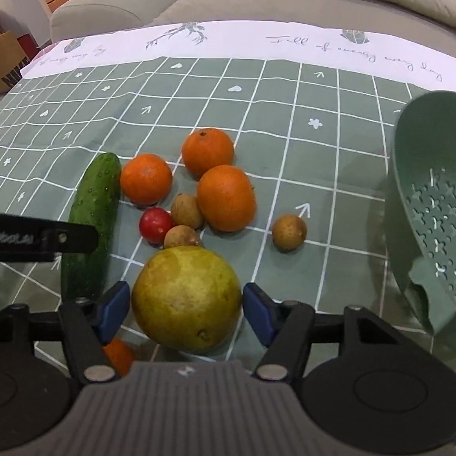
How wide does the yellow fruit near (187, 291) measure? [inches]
~2.3 in.
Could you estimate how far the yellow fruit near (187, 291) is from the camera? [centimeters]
~14.3 cm.
